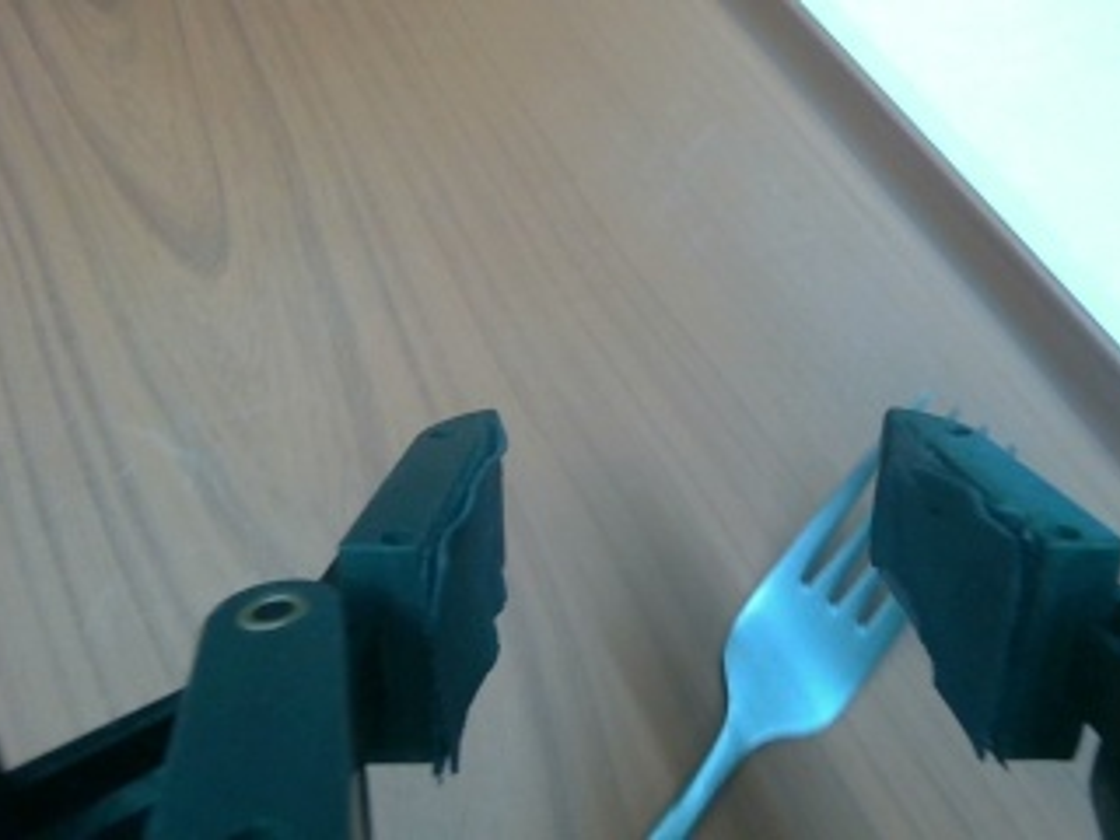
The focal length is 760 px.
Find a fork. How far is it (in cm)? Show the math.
Pixel: (806, 652)
Endpoints: (736, 621), (845, 703)
Apparent span = sqrt((845 - 736)^2 + (703 - 621)^2) = 136 px
True span ≈ 2.3 cm
Distance from the camera = focal length * true span / apparent span = 760 * 2.3 / 136 = 12.9 cm
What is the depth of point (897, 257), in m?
0.167
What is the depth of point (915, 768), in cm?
13.0
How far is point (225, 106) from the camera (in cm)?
19.5
